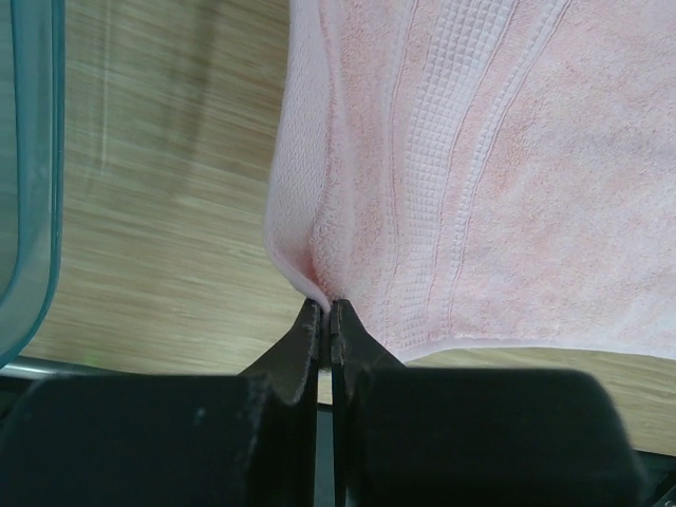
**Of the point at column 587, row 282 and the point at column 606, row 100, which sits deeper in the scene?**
the point at column 587, row 282

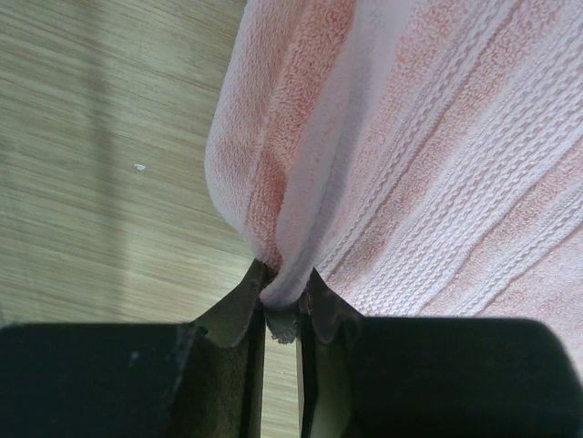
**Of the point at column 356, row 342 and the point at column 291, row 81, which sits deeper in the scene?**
the point at column 291, row 81

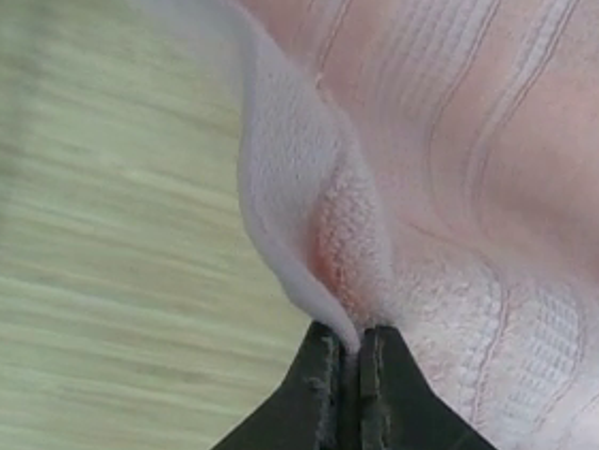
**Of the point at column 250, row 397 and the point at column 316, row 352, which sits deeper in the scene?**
the point at column 250, row 397

